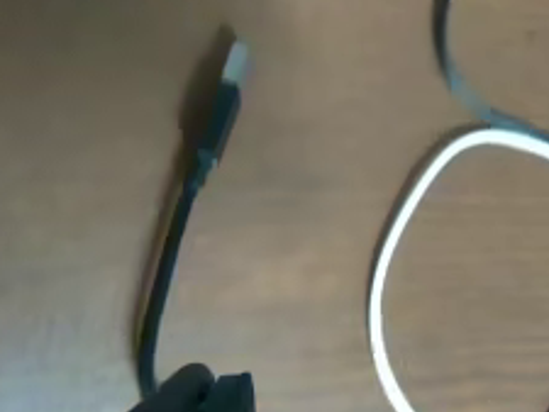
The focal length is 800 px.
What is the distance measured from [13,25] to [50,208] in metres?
0.050

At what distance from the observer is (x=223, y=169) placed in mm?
241

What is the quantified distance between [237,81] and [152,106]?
0.085 ft

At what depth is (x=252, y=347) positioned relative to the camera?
9.51 inches

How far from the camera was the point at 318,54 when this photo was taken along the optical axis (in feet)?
0.831

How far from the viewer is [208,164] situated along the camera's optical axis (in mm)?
235

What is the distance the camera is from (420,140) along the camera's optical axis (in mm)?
265

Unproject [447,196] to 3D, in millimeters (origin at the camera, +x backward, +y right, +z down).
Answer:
(-268, 60, -3)

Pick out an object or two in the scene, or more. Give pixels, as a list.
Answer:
- white cable (379,298)
- black cable (159,298)

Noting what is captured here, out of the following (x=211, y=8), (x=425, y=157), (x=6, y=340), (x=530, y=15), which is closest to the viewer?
(x=6, y=340)

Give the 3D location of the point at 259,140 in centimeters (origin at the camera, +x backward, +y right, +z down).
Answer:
(-24.5, -0.4, -2.0)

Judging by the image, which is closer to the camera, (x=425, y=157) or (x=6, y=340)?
(x=6, y=340)

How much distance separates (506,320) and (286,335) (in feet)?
0.270

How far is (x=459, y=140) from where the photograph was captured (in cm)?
26.9

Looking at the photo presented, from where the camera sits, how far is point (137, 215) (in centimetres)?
23.1

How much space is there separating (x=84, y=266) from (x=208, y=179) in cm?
4.1

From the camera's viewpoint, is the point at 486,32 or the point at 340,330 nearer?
the point at 340,330

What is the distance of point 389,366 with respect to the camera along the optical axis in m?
0.256
